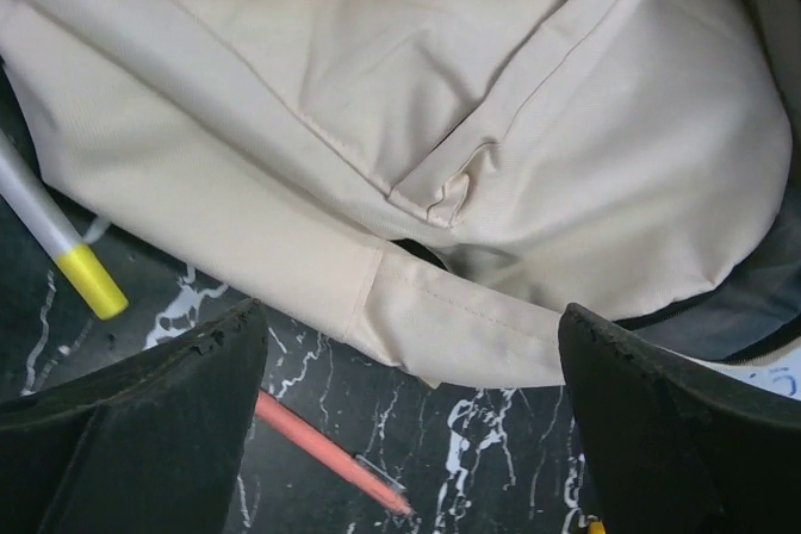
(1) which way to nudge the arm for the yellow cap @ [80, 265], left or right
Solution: left
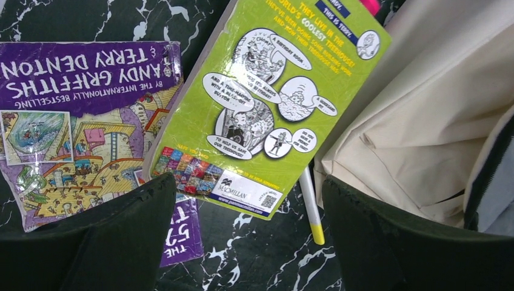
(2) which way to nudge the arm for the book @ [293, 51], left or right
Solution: right
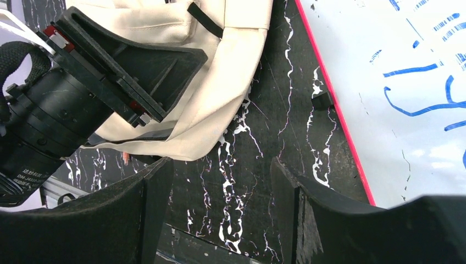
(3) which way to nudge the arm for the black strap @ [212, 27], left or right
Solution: left
